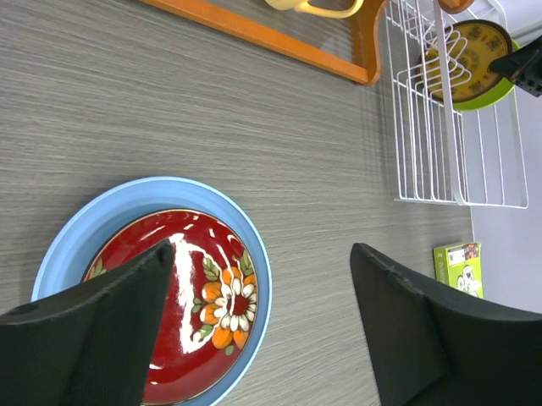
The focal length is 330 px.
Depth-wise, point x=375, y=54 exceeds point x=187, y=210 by 18.9 centimetres.
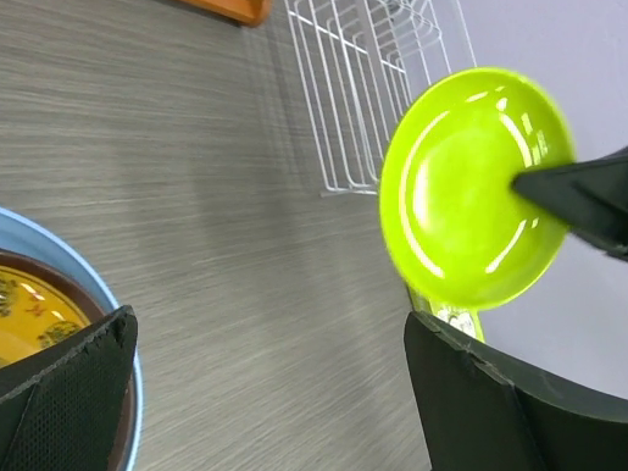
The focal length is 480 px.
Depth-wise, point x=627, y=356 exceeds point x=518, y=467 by 64.7 centimetres.
